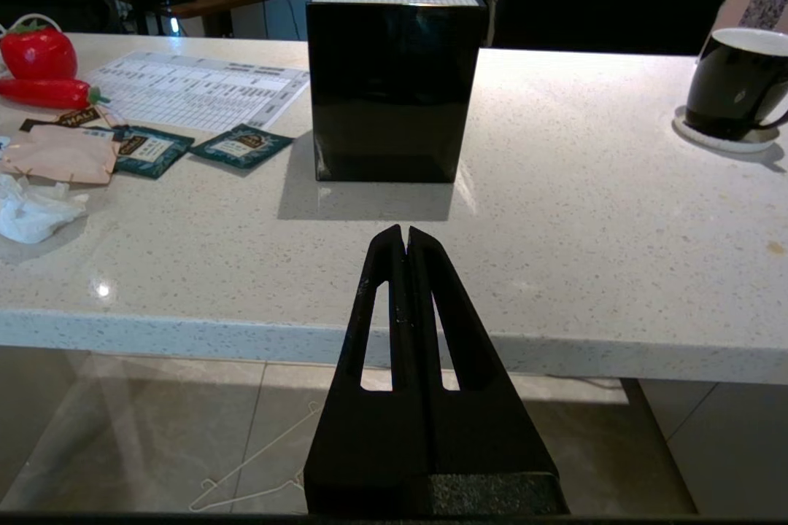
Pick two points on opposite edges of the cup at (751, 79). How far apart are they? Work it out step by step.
True size ≈ 11.6 cm
Edges: (740, 138), (762, 30)
Size in pixels = sqrt((762 - 740)^2 + (138 - 30)^2) = 110 px
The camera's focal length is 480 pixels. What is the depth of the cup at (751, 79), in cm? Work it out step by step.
Depth = focal length * true size / size in pixels = 480 * 11.6 / 110 = 50.6 cm
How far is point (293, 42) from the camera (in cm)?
77.5
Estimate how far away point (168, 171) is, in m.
0.466
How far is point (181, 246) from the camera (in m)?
0.382
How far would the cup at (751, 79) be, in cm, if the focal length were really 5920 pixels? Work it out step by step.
Depth = focal length * true size / size in pixels = 5920 * 11.6 / 110 = 624.3 cm
